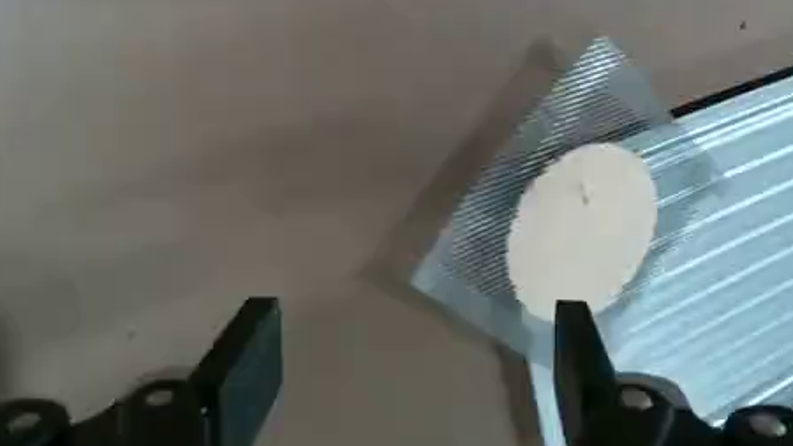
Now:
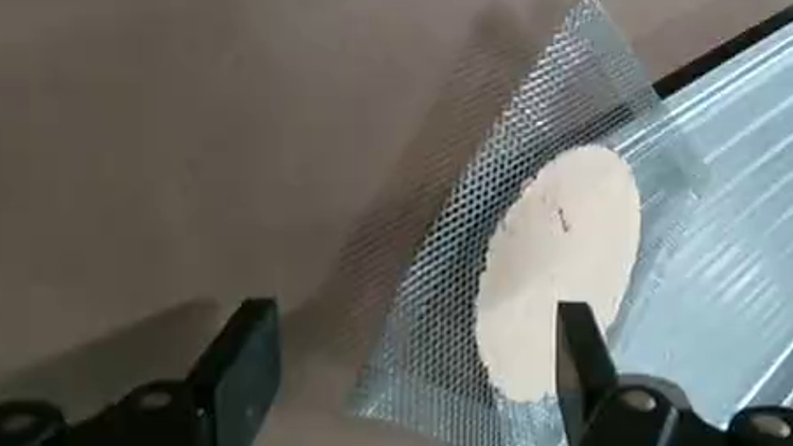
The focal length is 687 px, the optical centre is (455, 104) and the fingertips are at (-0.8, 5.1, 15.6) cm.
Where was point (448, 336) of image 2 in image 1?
[485, 256]
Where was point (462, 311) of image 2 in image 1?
[497, 242]
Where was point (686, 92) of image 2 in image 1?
[703, 115]
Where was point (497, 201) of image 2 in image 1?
[527, 171]
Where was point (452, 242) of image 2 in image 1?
[491, 193]
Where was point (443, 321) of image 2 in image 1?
[482, 245]
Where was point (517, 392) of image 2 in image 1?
[539, 311]
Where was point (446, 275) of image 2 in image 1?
[486, 215]
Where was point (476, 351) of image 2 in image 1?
[507, 272]
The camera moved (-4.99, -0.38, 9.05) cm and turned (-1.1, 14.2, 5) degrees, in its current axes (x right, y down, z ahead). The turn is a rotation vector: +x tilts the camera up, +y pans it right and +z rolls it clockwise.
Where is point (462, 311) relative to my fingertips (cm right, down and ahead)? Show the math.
In image 1: (497, 242)
Lens distortion: small
Without the rotation = (497, 242) rotated by (1.1, -14.2, -5) degrees = (337, 233)
Shift in x = 337 - 462 = -125 px
Pixels from centre = 337 - 455 = -118 px
Depth = (focal length · move right - pixels from centre · move ahead) / shift = (687 · (-4.99) - (-118) · 9.05) / (-125) = (-3428.13 - (-1067.9)) / (-125) = -2360.23 / (-125) = 18.9 cm
Right of the camera = (x - centre x) · depth / focal length = (462 - 455) · 18.9 / 687 = 0.2 cm
Down from the camera = (y - centre y) · depth / focal length = (311 - 104) · 18.9 / 687 = 5.7 cm
From the fingertips = (right, down, depth) - fingertips = (0.2, 5.7, 18.9) - (-0.8, 5.1, 15.6) = (1.0, 0.6, 3.3) cm
Between the fingers? no
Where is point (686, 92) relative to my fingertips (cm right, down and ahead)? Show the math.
In image 1: (703, 115)
Lens distortion: small
Without the rotation = (703, 115) rotated by (1.1, -14.2, -5) degrees = (523, 88)
Shift in x = 523 - 686 = -163 px
Pixels from centre = 523 - 455 = 68 px
Depth = (focal length · move right - pixels from centre · move ahead) / shift = (687 · (-4.99) - 68 · 9.05) / (-163) = (-3428.13 - 615.4) / (-163) = -4043.53 / (-163) = 24.8 cm
Right of the camera = (x - centre x) · depth / focal length = (686 - 455) · 24.8 / 687 = 8.3 cm
Down from the camera = (y - centre y) · depth / focal length = (92 - 104) · 24.8 / 687 = -0.4 cm
From the fingertips = (right, down, depth) - fingertips = (8.3, -0.4, 24.8) - (-0.8, 5.1, 15.6) = (9.1, -5.5, 9.2) cm
Between the fingers? no
